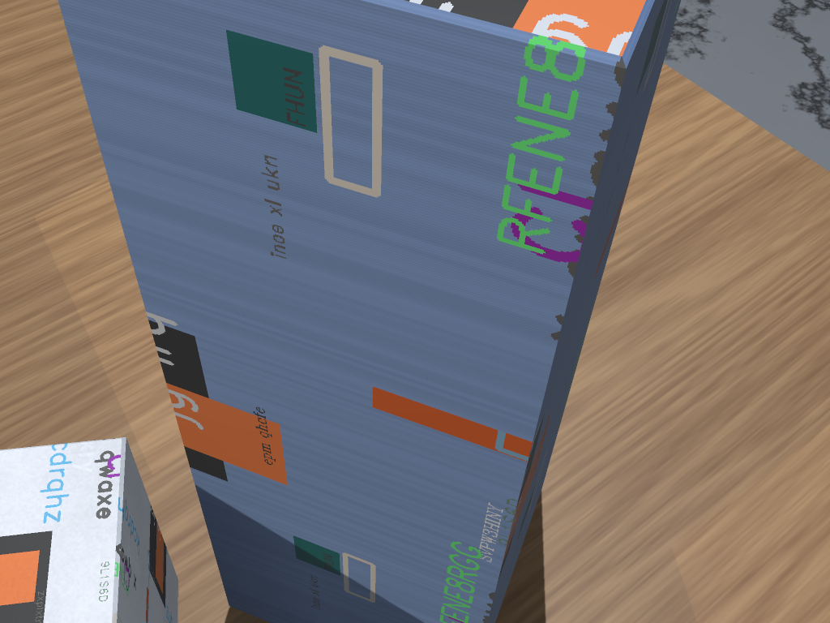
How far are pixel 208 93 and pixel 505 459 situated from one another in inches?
3.08

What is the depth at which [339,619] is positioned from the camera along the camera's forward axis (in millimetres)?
249

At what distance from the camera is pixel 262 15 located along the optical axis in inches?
4.43

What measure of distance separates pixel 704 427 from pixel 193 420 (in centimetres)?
19.0

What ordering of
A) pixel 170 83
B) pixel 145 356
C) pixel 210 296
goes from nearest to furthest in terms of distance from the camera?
pixel 170 83 < pixel 210 296 < pixel 145 356

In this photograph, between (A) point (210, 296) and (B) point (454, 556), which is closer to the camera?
(A) point (210, 296)

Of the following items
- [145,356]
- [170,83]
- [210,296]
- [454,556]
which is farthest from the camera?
[145,356]

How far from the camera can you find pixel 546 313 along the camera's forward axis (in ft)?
0.433

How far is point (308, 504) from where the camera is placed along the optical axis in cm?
20.5

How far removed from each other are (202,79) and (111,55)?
0.014 m

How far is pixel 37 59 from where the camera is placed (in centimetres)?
43.3

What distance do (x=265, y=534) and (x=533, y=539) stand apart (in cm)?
9.9

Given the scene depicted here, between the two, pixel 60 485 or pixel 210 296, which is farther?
pixel 60 485

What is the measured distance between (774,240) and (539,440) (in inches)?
9.35

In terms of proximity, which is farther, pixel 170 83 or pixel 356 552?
pixel 356 552

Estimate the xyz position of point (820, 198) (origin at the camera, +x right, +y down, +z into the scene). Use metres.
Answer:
(0.167, -0.047, 0.394)

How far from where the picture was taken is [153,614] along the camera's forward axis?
0.234 meters

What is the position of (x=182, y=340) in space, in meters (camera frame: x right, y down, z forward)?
(-0.042, 0.005, 0.175)

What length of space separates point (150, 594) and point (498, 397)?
125 millimetres

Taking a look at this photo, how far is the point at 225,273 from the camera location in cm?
15.4

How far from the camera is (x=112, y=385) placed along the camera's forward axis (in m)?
0.322

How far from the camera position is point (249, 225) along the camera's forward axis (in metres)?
0.143

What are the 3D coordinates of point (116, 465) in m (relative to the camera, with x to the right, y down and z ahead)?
(-0.067, 0.034, 0.214)
